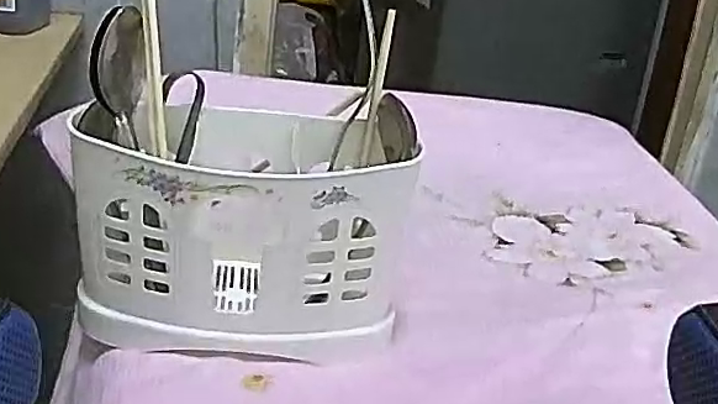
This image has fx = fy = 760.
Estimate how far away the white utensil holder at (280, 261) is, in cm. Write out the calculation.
Actual size ≈ 17.3 cm
Edges: (78, 219), (402, 243)
Size in pixels = √((402 − 78)² + (243 − 219)²) = 325 px
Depth = focal length × actual size ÷ size in pixels = 760 × 17.3 ÷ 325 = 40.5 cm
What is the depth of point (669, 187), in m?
0.663
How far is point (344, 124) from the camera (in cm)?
42.6
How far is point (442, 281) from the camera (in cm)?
50.7
